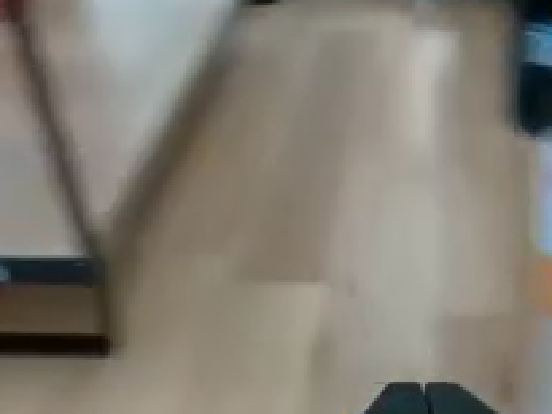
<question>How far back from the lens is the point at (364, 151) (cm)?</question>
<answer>44.3 centimeters</answer>
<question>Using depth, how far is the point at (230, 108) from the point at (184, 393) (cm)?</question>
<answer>23.7 centimeters</answer>
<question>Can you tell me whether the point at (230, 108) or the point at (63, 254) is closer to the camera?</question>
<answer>the point at (63, 254)</answer>
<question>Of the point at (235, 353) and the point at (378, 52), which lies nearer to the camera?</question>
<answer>the point at (235, 353)</answer>
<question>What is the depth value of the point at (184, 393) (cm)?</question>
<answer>30.1 centimeters</answer>
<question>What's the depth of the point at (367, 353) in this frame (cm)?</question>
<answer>30.9 centimeters</answer>
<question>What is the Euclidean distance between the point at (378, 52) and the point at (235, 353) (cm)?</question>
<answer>29.5 centimeters</answer>
